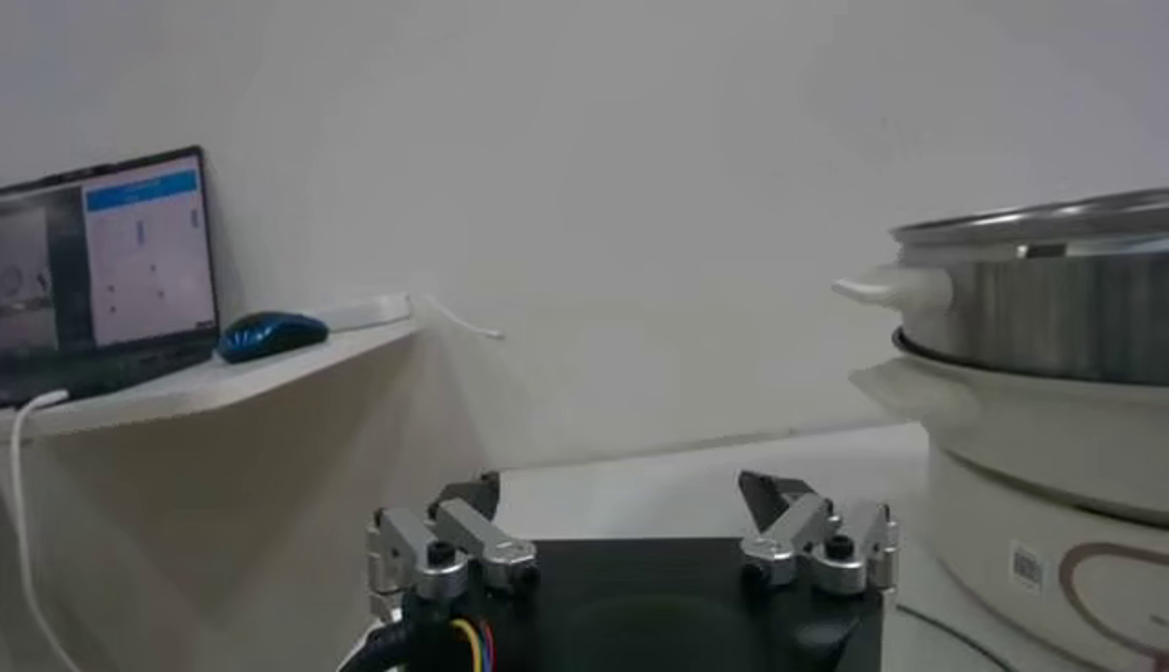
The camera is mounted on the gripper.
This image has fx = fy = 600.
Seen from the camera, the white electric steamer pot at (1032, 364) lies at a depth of 0.270 metres.
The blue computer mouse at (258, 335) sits 0.511 metres from the camera.
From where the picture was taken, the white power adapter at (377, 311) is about 0.640 metres away.
